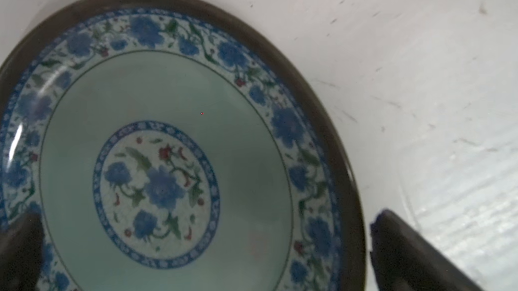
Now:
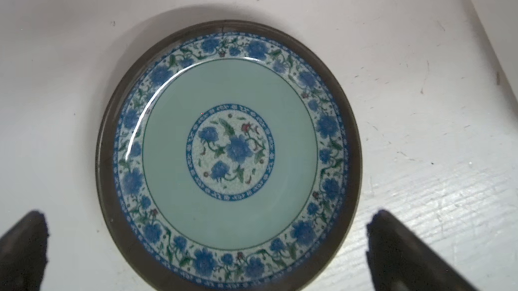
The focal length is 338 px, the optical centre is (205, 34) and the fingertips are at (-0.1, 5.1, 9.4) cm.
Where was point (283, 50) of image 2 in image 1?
[178, 19]
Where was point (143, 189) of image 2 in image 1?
[56, 263]
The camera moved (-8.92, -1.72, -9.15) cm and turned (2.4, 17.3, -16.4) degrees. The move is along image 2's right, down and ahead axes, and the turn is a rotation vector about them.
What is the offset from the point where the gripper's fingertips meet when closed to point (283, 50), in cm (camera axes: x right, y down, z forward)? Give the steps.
Match in image 1: (178, 19)
Lens distortion: small
Corrected for the turn = (178, 19) rotated by (-2.4, -17.3, 16.4) degrees = (75, 10)
Parallax in x = 75 - 283 = -208 px
Pixels from centre = 75 - 205 = -130 px
Depth = (focal length * move right - pixels from centre * move ahead) / parallax = (338 * (-8.92) - (-130) * (-9.15)) / (-208) = (-3014.96 - 1189.5) / (-208) = -4204.46 / (-208) = 20.2 cm
Right of the camera = (x - centre x) * depth / focal length = (283 - 205) * 20.2 / 338 = 4.7 cm
Down from the camera = (y - centre y) * depth / focal length = (50 - 34) * 20.2 / 338 = 1.0 cm
Offset = (right, down, depth) - fingertips = (4.7, 1.0, 20.2) - (-0.1, 5.1, 9.4) = (4.8, -4.1, 10.8) cm
If I closed now, would that point be between the fingertips? no
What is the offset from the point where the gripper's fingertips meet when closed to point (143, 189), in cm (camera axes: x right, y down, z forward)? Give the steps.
Match in image 1: (56, 263)
Lens distortion: small
Corrected for the turn = (56, 263) rotated by (-2.4, -17.3, 16.4) degrees = (-184, 263)
Parallax in x = -184 - 143 = -327 px
Pixels from centre = -184 - 205 = -389 px
Depth = (focal length * move right - pixels from centre * move ahead) / parallax = (338 * (-8.92) - (-389) * (-9.15)) / (-327) = (-3014.96 - 3559.35) / (-327) = -6574.31 / (-327) = 20.1 cm
Right of the camera ≈ -3.7 cm
Down from the camera ≈ 8.6 cm
Offset = (right, down, depth) - fingertips = (-3.7, 8.6, 20.1) - (-0.1, 5.1, 9.4) = (-3.6, 3.5, 10.7) cm
If I closed now, would that point be between the fingertips? no
